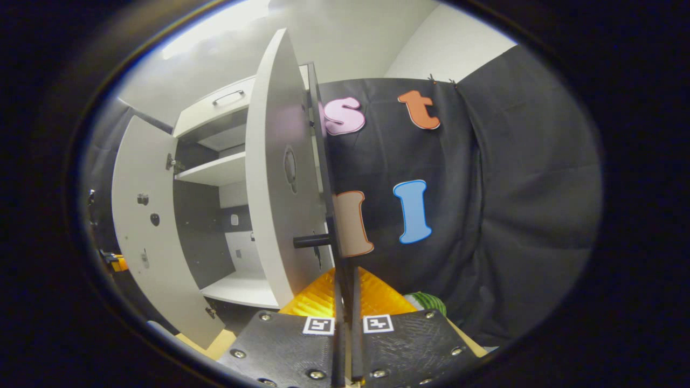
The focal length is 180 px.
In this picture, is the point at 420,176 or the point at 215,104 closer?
the point at 215,104

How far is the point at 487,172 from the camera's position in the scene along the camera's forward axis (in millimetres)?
389

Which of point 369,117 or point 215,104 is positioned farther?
point 369,117

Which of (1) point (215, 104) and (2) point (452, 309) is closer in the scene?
(1) point (215, 104)

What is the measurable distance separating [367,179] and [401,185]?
0.286 feet

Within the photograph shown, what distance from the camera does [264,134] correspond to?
0.063 meters

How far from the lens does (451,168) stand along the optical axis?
0.408 m

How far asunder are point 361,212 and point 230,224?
347 mm

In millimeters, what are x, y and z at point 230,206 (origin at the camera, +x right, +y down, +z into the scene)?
(-299, 24, 376)

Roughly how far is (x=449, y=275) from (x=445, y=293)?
3.38 inches

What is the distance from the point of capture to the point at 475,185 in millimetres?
409

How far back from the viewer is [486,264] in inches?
15.13

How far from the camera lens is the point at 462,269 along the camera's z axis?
41.3cm

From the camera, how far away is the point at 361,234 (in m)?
0.433

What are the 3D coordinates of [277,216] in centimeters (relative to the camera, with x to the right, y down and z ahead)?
(-3.0, 0.9, 7.2)

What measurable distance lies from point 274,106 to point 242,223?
0.396 meters

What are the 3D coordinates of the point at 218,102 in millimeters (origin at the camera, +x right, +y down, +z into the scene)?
(-273, -233, 237)

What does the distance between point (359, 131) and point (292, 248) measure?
1.363 feet

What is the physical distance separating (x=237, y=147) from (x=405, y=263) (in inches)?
22.55

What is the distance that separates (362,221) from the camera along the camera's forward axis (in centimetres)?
43.2

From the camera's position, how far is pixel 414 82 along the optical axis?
1.343 ft
